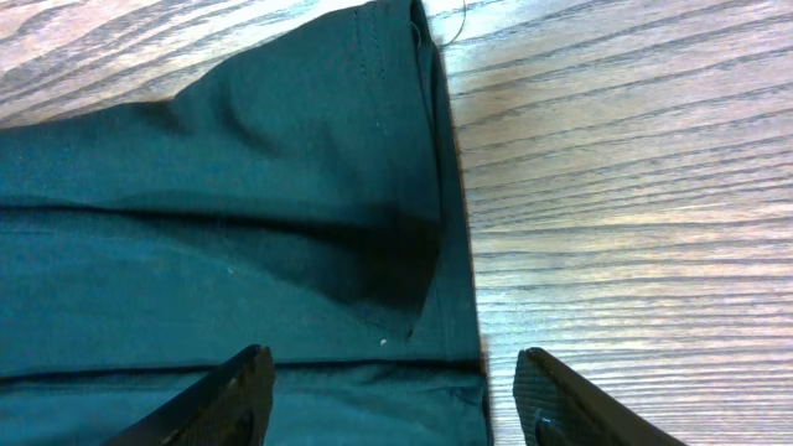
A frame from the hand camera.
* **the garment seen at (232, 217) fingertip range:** 129 mm
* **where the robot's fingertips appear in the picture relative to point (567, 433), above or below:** above
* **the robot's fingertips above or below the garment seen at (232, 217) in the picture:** below
